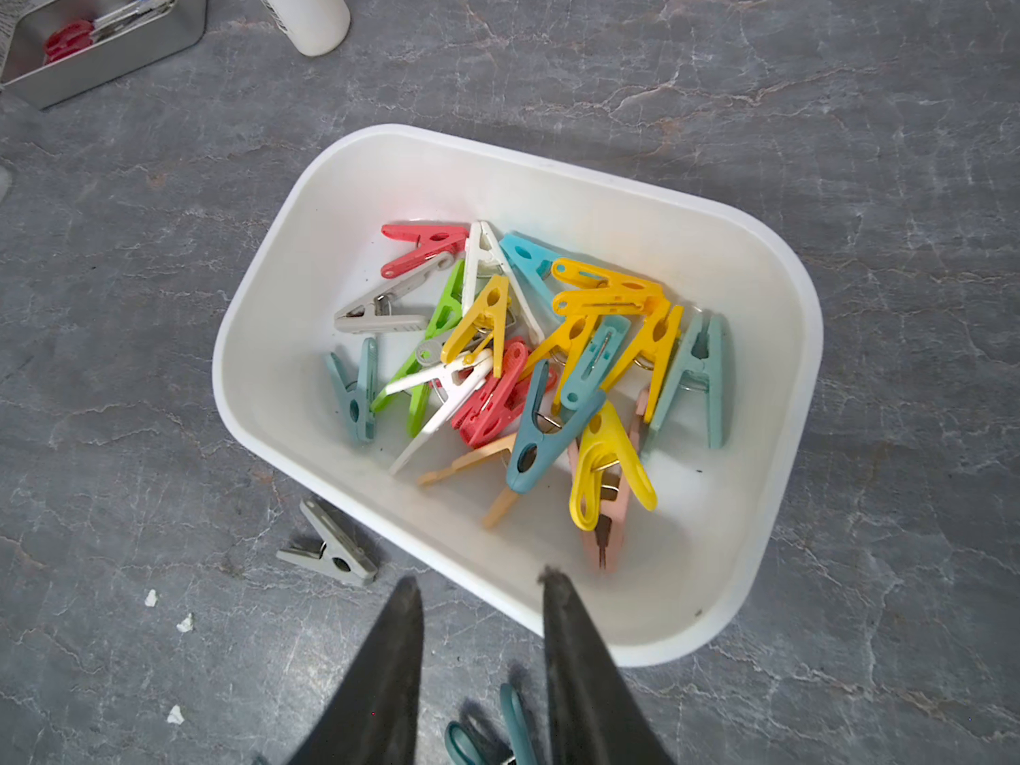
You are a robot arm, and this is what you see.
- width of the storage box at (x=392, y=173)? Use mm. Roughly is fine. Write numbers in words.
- One hundred sixty-three millimetres
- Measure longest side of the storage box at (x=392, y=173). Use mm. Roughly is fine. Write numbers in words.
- Two hundred forty-one millimetres
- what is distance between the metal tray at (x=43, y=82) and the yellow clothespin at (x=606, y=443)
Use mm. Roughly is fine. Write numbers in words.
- Five hundred seventy-eight millimetres
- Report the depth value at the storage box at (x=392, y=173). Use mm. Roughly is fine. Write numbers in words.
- Two hundred fifty-four millimetres
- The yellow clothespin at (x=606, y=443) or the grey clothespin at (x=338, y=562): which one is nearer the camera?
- The yellow clothespin
